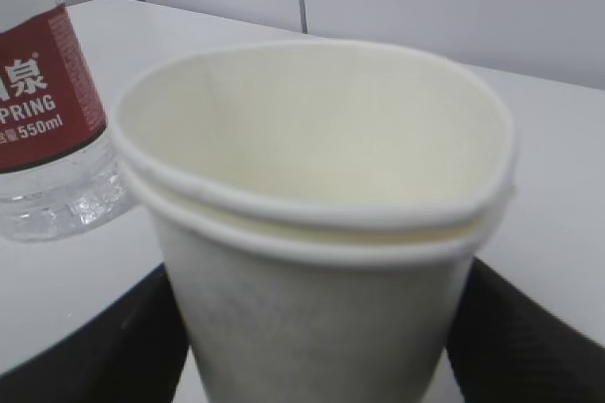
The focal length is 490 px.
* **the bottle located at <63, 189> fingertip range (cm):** 13.9
